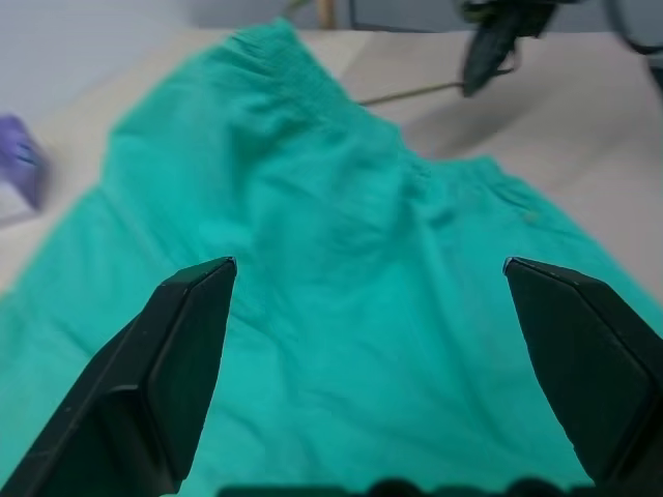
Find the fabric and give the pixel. column 342, row 260
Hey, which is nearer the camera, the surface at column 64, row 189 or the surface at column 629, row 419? surface at column 629, row 419
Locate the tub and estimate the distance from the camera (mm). Not in view
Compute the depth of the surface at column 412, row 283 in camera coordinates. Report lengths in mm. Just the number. 283
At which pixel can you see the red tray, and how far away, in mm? Not in the image
